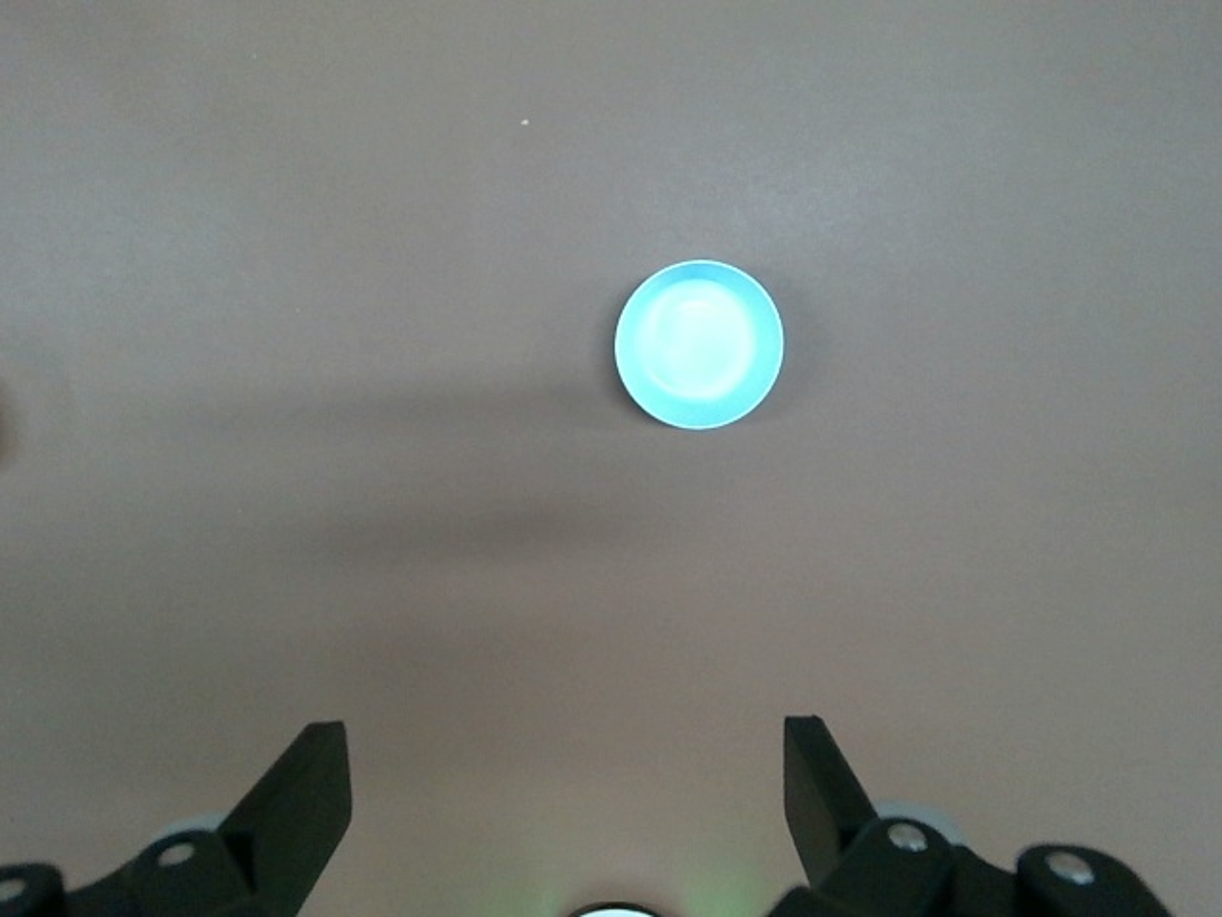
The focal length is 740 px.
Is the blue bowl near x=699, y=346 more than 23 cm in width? No
